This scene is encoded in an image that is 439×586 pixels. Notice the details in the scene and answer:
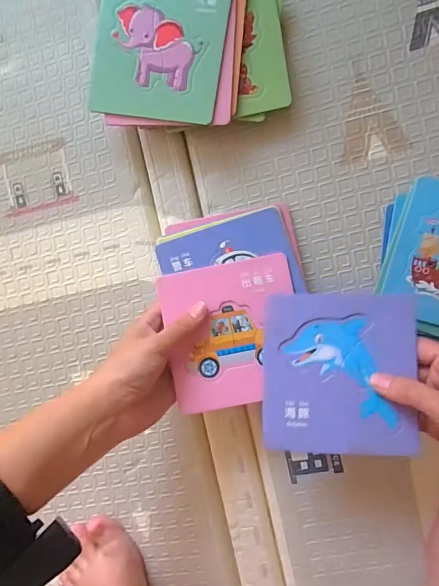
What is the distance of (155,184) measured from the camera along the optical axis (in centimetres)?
39.4

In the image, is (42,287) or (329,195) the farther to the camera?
(42,287)

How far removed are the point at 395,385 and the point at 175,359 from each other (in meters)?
0.178

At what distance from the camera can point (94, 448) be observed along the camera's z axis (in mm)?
290

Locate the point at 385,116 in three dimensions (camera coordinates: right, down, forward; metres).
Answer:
(0.153, -0.162, 0.360)

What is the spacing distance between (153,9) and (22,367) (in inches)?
14.88

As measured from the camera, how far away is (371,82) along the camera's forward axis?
36.0cm

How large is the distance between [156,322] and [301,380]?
137 mm

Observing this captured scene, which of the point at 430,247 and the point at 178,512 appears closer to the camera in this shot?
the point at 430,247

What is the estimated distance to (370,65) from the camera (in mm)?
359

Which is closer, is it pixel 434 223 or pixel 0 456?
pixel 0 456

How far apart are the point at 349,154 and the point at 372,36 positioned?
4.17 inches

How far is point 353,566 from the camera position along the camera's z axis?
380 millimetres

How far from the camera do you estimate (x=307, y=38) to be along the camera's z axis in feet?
1.186

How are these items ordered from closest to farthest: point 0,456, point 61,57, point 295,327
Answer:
point 0,456
point 295,327
point 61,57

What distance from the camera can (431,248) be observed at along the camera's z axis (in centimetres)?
34.9

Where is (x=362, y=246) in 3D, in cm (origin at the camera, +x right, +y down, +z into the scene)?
(13.6, -4.4, 36.9)

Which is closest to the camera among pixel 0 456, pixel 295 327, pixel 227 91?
pixel 0 456

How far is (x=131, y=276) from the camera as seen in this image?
40.5 cm

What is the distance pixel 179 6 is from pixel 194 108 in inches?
3.45

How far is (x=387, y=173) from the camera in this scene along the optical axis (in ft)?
1.190

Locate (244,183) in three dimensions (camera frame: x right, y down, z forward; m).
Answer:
(0.024, -0.106, 0.380)

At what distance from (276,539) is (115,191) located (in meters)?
0.393
